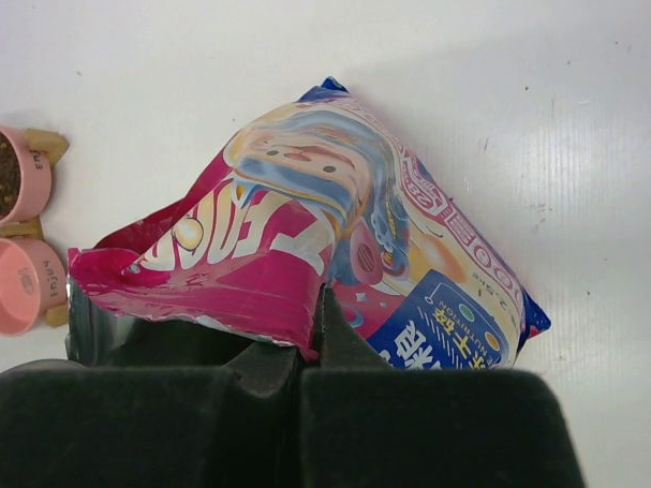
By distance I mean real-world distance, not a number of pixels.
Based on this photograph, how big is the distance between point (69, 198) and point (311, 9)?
0.394m

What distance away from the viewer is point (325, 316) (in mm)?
114

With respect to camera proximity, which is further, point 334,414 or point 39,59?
point 39,59

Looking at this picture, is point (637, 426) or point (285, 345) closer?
point (285, 345)

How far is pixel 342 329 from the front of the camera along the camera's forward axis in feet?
0.338

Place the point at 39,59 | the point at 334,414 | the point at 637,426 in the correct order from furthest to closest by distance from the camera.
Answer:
the point at 39,59 > the point at 637,426 > the point at 334,414

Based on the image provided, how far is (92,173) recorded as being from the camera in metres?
0.543

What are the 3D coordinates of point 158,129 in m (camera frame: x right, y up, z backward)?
(-0.200, 0.137, -0.506)

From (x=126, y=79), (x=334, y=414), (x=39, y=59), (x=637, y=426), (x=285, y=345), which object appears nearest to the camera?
(x=334, y=414)

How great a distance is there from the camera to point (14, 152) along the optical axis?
1.758 feet

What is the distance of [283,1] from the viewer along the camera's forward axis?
1.450 ft

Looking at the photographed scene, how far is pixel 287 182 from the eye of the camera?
0.158 metres

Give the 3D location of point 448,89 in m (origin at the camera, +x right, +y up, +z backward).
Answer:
(0.119, 0.149, -0.400)

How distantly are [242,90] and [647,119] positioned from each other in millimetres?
392

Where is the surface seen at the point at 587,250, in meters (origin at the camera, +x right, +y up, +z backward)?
(0.240, -0.006, -0.377)

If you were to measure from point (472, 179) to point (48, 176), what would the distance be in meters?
0.517

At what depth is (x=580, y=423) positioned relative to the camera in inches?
15.52

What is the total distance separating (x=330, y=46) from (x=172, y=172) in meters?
0.235

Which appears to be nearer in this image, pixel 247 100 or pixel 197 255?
pixel 197 255

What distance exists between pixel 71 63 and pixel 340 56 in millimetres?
357

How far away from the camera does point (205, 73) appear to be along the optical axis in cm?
47.9

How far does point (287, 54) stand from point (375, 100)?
0.110m

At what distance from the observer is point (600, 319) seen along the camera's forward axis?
38.0 cm
